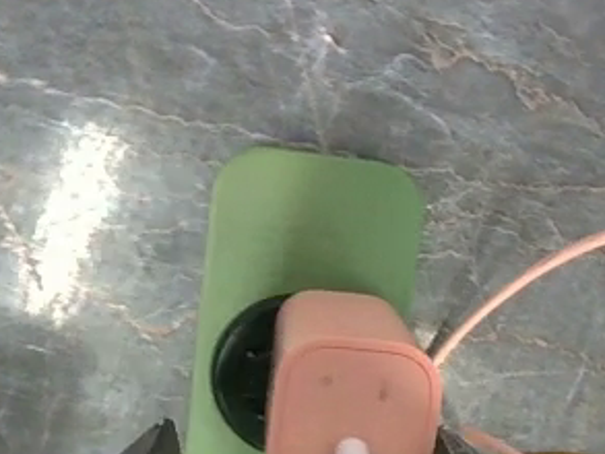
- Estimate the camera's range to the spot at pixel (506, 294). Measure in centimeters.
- 20.2cm.
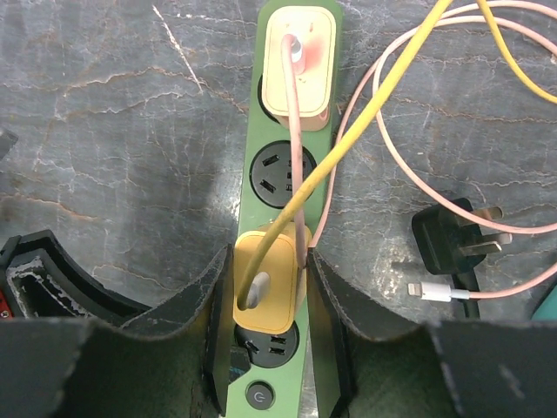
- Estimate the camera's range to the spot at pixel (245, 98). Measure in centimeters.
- 21.4cm.
